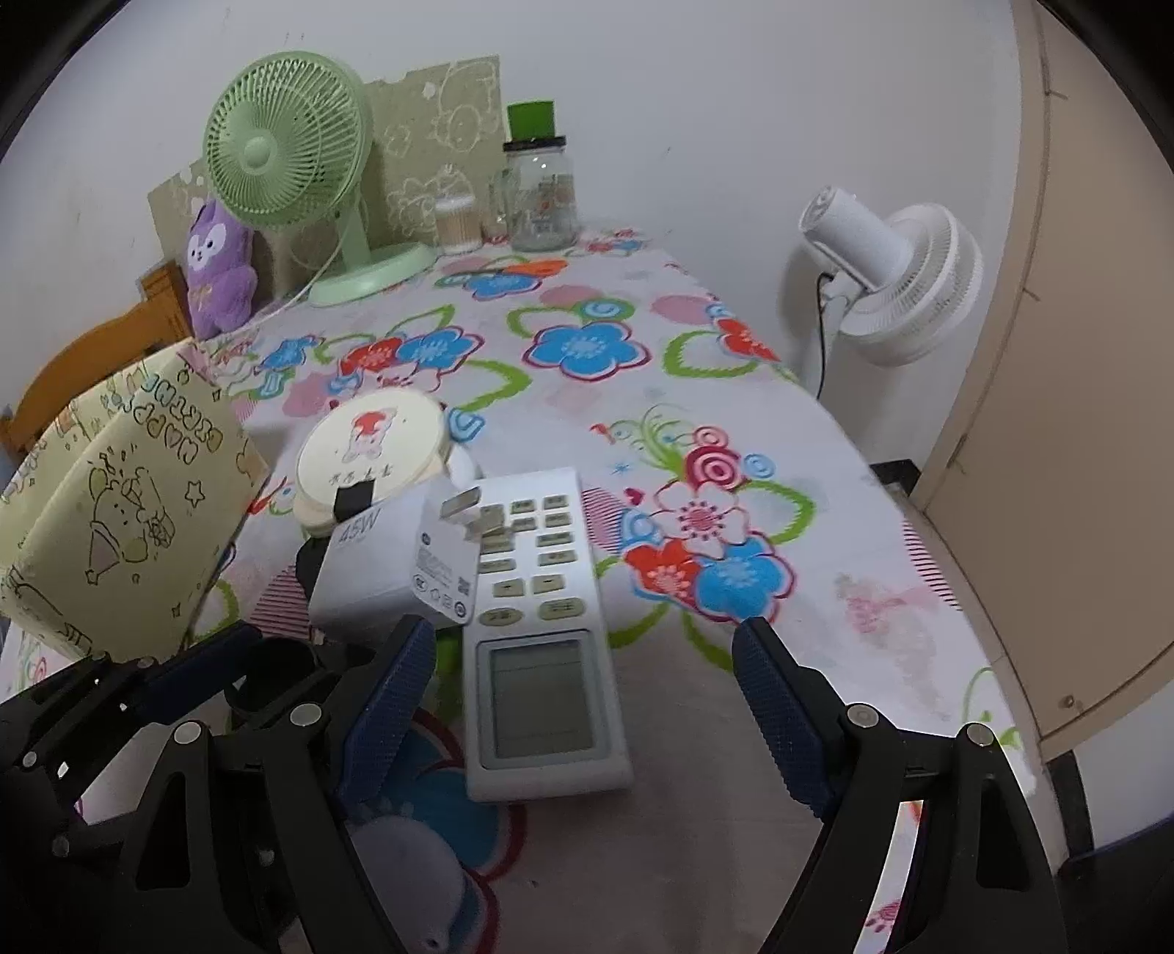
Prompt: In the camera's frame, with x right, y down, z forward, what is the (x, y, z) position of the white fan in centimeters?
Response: (43.1, -29.1, 43.2)

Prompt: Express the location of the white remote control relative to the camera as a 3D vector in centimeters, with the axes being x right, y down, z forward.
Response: (-1.0, 6.1, 11.0)

